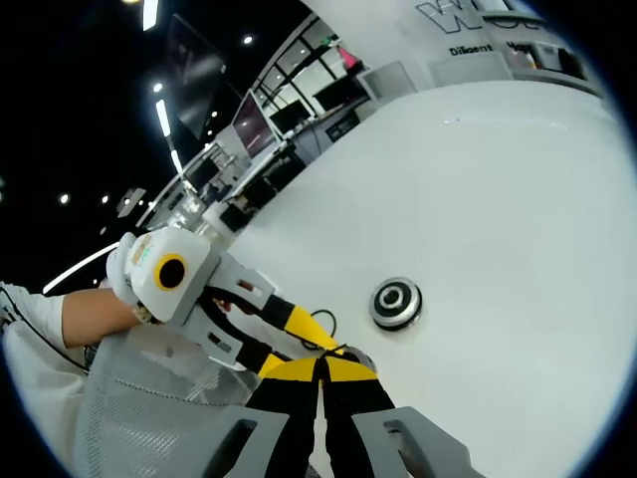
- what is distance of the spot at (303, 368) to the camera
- ~8.2 cm.
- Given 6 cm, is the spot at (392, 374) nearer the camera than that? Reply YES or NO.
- NO.
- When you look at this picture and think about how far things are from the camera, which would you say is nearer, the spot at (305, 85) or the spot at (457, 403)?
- The spot at (457, 403).
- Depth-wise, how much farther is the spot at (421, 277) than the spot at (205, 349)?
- ~3.2 cm.
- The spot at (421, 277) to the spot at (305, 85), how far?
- ~418.8 cm.
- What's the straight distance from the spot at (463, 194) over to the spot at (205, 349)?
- ~30.0 cm.
